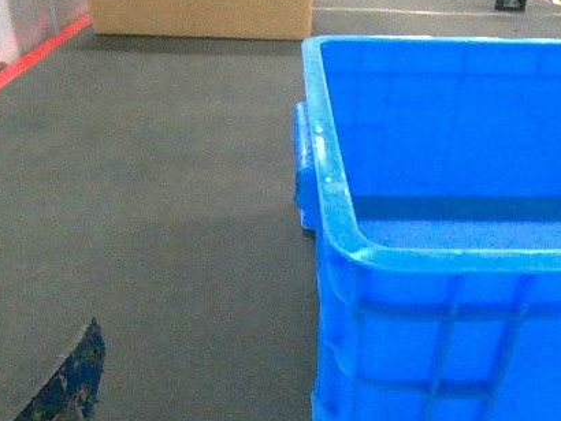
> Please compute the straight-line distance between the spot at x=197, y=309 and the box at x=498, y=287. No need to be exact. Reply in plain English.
The actual distance between the spot at x=197, y=309 and the box at x=498, y=287 is close to 266 millimeters.
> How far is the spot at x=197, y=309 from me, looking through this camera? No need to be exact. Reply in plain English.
The camera sees the spot at x=197, y=309 at a depth of 433 millimeters.
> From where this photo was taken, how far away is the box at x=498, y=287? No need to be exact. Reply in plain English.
The box at x=498, y=287 appears at a camera distance of 220 millimeters.
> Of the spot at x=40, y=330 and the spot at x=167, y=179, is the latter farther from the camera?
Yes.
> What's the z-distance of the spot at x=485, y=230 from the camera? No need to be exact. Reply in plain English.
The camera is separated from the spot at x=485, y=230 by 517 millimeters.
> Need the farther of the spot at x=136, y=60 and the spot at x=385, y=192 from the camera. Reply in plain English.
Comparing the spot at x=385, y=192 and the spot at x=136, y=60, the more distant object is the spot at x=136, y=60.
